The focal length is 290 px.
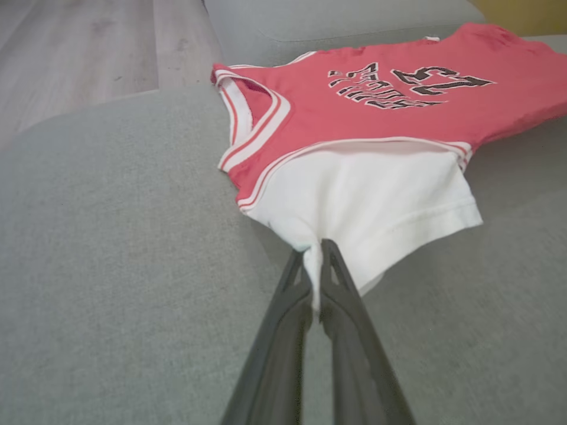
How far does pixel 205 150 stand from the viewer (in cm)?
27.2

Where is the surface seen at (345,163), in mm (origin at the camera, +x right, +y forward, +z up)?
(36, 166, 29)

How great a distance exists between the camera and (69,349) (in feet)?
0.569

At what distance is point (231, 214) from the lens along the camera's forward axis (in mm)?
220

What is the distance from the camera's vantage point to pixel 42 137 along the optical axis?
1.072 ft

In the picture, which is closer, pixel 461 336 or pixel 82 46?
pixel 461 336

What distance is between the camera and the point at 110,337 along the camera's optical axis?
17.4cm

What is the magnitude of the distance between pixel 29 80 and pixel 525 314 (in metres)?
1.660

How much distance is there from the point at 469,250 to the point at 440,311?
52 millimetres

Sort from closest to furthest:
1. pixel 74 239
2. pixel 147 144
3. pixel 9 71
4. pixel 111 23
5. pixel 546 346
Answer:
pixel 546 346, pixel 74 239, pixel 147 144, pixel 9 71, pixel 111 23

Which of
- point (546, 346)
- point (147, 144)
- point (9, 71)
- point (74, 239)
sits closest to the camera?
point (546, 346)

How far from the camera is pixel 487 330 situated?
158mm

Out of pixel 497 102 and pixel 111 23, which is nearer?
pixel 497 102

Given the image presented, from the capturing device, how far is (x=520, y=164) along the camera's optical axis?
9.02 inches

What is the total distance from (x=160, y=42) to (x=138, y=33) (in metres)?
0.174

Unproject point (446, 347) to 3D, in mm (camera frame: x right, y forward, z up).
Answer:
(94, 154, -79)

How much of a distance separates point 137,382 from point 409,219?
16.9 cm

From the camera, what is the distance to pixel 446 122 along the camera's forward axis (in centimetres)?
22.6

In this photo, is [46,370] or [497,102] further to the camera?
[497,102]

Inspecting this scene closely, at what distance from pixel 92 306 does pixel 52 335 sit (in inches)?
1.03

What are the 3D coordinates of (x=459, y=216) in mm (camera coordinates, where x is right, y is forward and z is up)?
(92, 142, -2)

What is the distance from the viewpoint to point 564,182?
216mm

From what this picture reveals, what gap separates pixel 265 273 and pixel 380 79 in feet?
0.829
